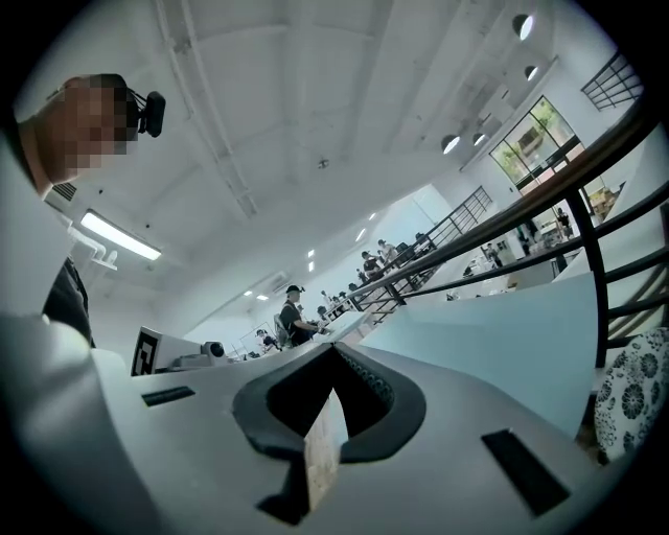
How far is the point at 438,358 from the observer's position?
47.5 centimetres

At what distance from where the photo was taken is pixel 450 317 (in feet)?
2.162

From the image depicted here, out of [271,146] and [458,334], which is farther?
[271,146]

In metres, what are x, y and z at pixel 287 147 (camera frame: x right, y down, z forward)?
(-0.788, -2.085, 2.315)

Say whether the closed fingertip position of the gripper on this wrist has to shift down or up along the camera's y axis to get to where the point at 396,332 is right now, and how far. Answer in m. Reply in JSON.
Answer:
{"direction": "down", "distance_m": 0.370}

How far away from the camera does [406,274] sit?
116.3 centimetres

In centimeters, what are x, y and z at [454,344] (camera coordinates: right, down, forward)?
(46.5, 29.8, 48.0)

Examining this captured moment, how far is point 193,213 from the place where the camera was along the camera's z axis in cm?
203.1

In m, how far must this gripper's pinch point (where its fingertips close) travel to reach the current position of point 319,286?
6.405

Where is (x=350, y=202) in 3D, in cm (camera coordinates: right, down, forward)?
(42.8, -156.7, 363.8)

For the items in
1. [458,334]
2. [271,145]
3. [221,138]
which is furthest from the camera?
[271,145]

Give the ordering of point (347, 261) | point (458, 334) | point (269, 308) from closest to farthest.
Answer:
point (458, 334), point (269, 308), point (347, 261)

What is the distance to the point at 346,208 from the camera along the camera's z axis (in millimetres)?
3630

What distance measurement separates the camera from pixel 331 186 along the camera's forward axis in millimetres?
3461

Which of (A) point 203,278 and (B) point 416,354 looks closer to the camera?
(B) point 416,354

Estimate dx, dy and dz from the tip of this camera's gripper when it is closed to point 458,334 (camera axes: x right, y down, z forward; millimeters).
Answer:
(513, 223, 400)

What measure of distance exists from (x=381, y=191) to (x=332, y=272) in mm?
3726

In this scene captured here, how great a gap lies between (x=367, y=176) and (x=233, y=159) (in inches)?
122.15

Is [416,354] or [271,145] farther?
[271,145]

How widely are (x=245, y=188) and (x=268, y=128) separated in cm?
108.1

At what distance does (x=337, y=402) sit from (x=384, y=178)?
182.25 inches

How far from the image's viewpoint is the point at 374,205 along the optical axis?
3.813 meters

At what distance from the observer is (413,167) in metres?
4.045

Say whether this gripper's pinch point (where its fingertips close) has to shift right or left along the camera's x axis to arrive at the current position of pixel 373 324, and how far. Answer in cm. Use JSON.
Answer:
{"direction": "right", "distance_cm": 52.6}

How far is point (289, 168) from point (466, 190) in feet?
20.378

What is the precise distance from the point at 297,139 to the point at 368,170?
2092 mm

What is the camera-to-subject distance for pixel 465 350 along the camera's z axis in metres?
0.409
